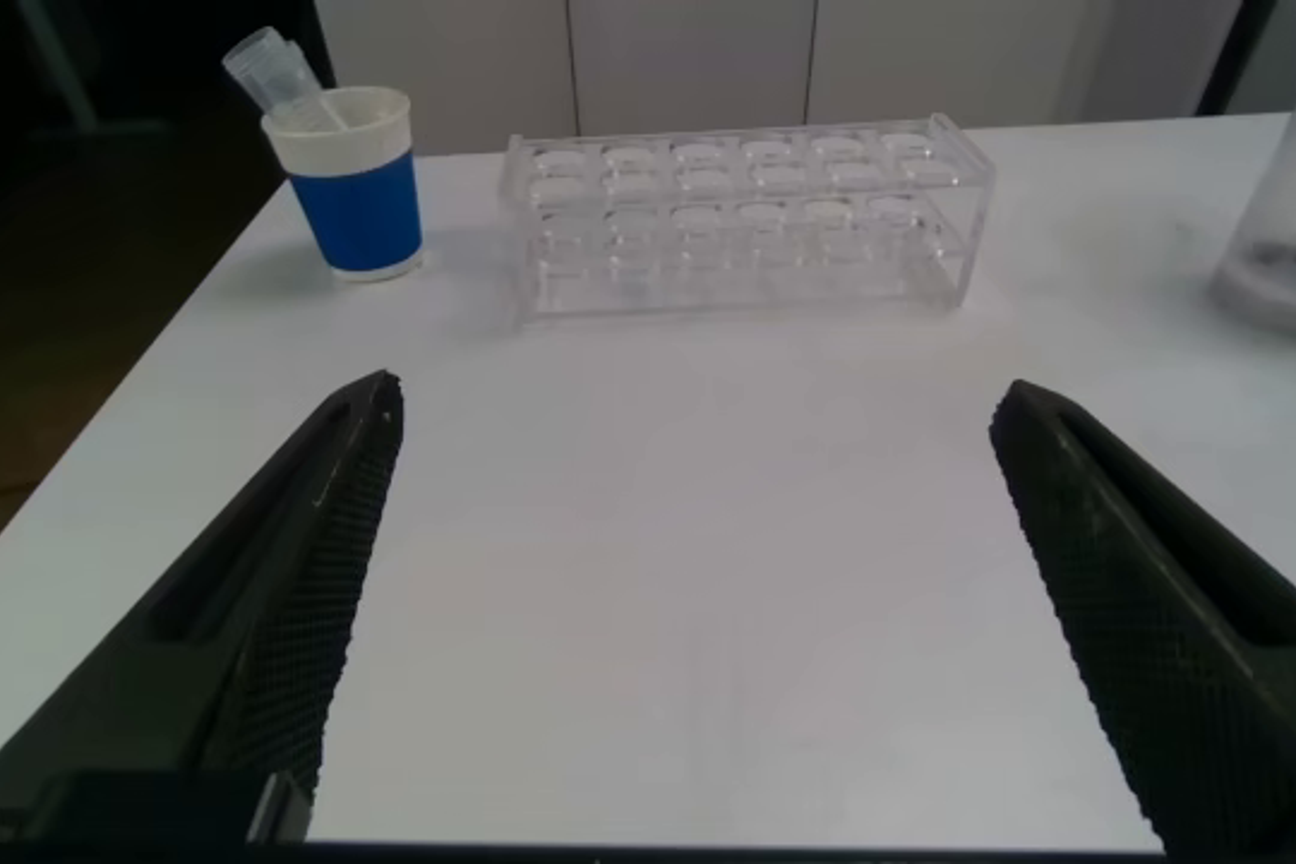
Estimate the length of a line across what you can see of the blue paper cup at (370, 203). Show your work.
Actual size ≈ 10.7 cm
Opposite edges: (326, 92), (399, 273)
Size in pixels = sqrt((399 - 326)^2 + (273 - 92)^2) = 195 px
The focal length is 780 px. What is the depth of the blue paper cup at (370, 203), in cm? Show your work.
Depth = focal length * actual size / size in pixels = 780 * 10.7 / 195 = 42.8 cm
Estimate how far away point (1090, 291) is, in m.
0.415
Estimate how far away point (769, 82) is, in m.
1.307
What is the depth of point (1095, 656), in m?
0.093
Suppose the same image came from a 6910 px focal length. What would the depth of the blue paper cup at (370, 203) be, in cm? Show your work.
Depth = focal length * actual size / size in pixels = 6910 * 10.7 / 195 = 379.2 cm
